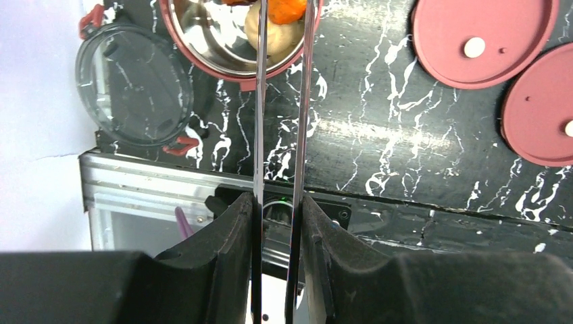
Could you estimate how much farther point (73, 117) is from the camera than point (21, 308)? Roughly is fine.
37 cm

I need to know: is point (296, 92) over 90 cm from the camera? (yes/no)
no

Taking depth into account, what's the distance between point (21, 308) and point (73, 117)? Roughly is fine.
46 cm

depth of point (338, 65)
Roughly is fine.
35 cm

